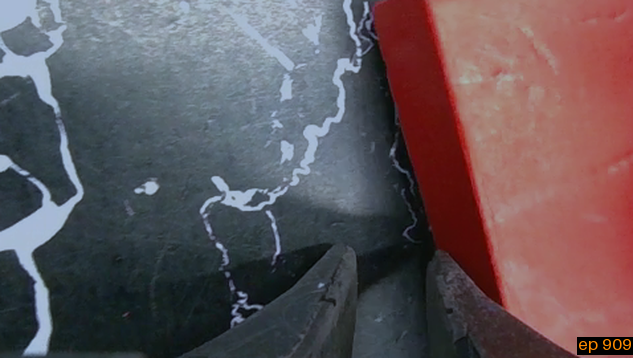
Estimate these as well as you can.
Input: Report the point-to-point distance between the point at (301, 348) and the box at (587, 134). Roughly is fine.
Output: Approx. 9 cm.
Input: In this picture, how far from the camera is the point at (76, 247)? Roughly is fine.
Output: Approx. 13 cm.
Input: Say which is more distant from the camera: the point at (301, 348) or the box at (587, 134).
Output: The box at (587, 134).
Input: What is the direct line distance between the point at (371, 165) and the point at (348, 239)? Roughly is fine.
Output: Approx. 2 cm.
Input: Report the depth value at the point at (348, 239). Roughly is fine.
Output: Approx. 15 cm.
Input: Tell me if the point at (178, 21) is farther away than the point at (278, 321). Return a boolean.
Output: True
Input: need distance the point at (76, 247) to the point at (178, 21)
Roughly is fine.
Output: Approx. 5 cm.
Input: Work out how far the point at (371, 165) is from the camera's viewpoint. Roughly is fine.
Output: Approx. 15 cm.
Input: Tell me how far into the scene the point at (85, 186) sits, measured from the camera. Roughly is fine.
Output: Approx. 12 cm.
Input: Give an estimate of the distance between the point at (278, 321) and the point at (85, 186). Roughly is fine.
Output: Approx. 5 cm.
